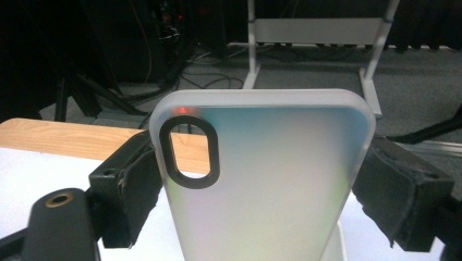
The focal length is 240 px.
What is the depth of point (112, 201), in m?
0.07
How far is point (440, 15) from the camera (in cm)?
159.5
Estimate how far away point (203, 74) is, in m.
1.79
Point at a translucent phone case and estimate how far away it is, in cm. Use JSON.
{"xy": [267, 179], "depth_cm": 8.2}
